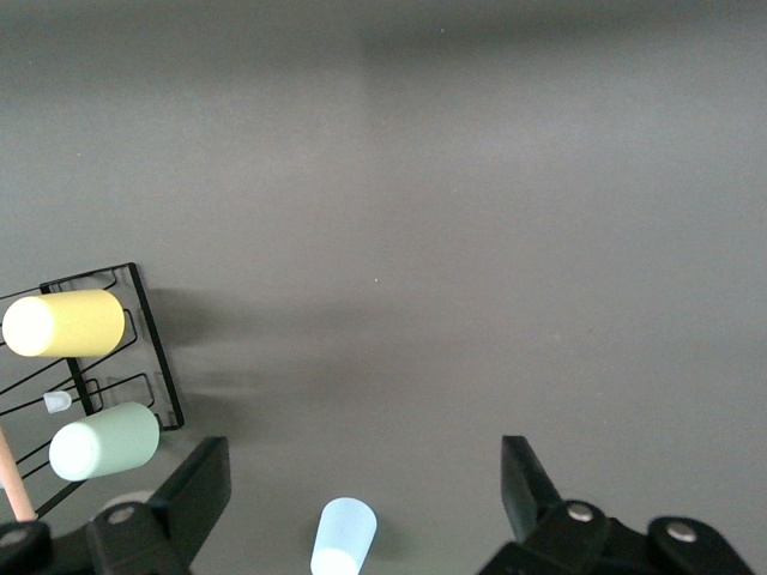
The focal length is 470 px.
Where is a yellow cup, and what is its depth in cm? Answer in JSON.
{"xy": [70, 324], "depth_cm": 45.5}
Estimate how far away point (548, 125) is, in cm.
48.0
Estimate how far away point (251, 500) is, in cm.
63.8
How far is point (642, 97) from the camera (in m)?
0.464
